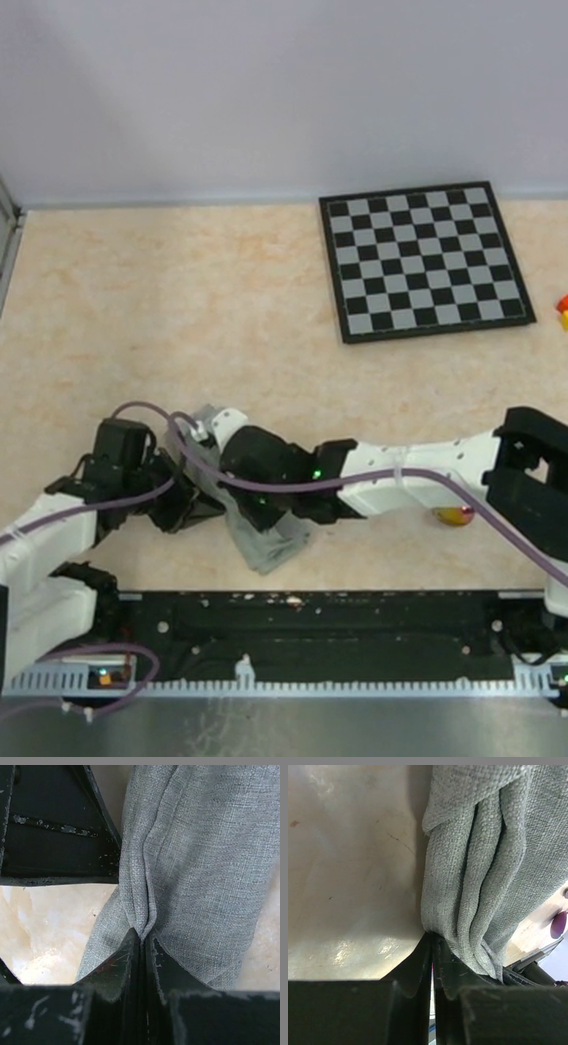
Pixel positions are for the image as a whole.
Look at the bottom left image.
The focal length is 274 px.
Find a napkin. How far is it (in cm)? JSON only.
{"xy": [212, 836], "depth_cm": 13.6}
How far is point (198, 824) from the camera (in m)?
0.138
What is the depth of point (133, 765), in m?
0.144
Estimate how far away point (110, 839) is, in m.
0.139
